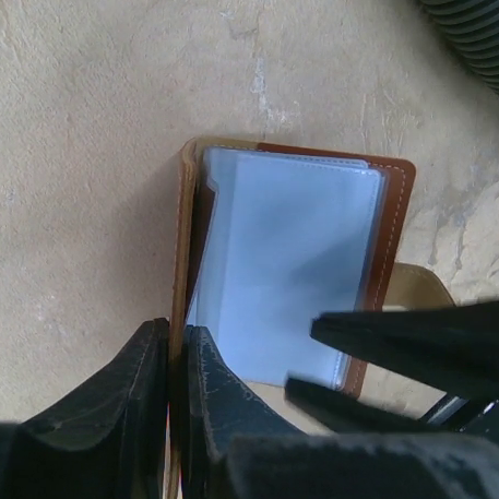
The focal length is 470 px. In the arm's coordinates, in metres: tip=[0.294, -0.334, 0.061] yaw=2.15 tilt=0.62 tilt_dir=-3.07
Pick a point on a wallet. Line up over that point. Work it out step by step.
Wallet: at (294, 251)
Going straight down, the gripper lands at: (140, 280)
Offset right in the picture ≈ 0.054 m
Offset up in the picture ≈ 0.015 m
Picture right, in the arm's axes = (cos(yaw), sin(yaw)) = (cos(2.15), sin(2.15)) = (-0.547, 0.837)
Picture up, in the arm's axes = (-sin(yaw), cos(yaw)) = (-0.837, -0.547)
Move = offset right × picture right + offset up × picture up = 0.054 × (-0.547, 0.837) + 0.015 × (-0.837, -0.547) = (-0.042, 0.037) m
Target = tip + move = (0.294, -0.334) + (-0.042, 0.037) = (0.252, -0.297) m
Distance to move = √((-0.042)² + 0.037²) = 0.056 m
Lined up already (within 0.02 m)? 0.056 ≥ 0.02, so no
